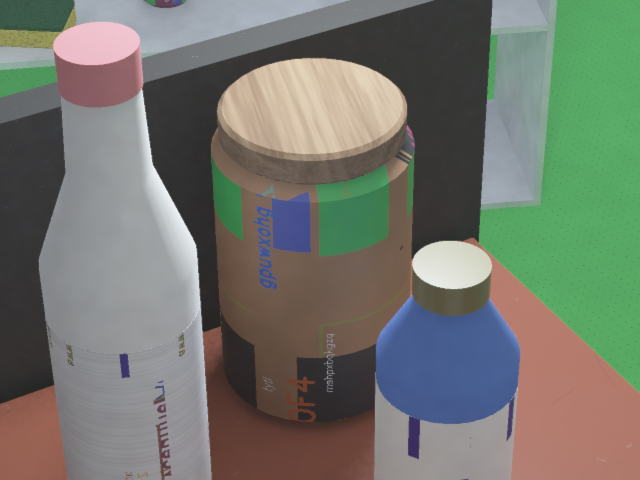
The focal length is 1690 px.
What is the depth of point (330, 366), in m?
0.744
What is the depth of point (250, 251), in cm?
71.7
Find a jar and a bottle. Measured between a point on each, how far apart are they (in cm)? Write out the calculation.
Jar: at (310, 233), depth ≈ 70.1 cm
Bottle: at (446, 374), depth ≈ 64.1 cm
Gap across the image ≈ 7.5 cm
Depth gap = 70.1 − 64.1 = 6.0 cm
Straight-line distance = √(gap across the image² + depth gap²) = √(7.5² + 6.0²) = 9.6 cm
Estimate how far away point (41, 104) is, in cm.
72.9
